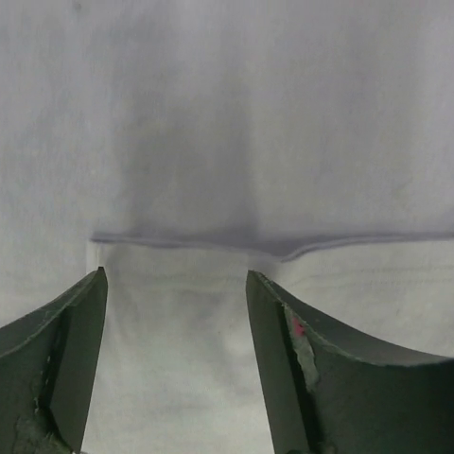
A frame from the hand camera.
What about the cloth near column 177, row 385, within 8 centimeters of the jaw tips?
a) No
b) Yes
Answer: b
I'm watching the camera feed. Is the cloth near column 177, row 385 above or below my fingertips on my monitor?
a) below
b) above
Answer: a
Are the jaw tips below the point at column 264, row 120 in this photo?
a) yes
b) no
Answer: a
